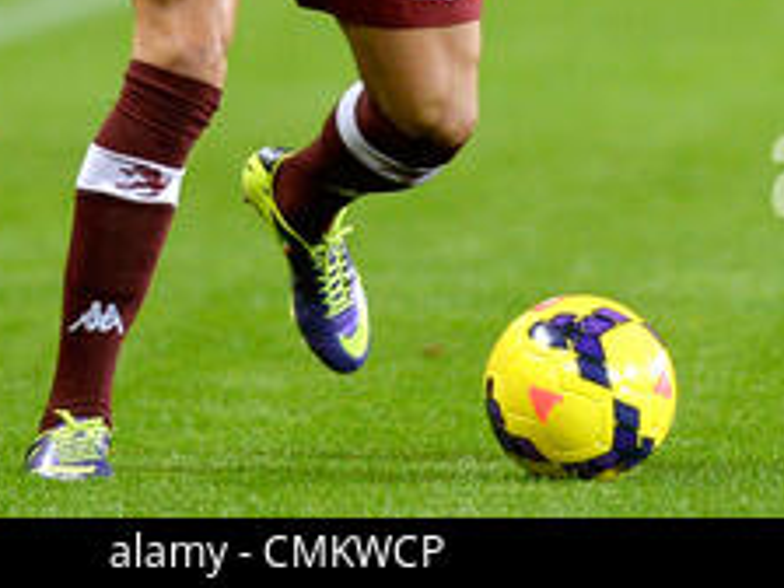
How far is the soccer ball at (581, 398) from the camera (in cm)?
1032.0
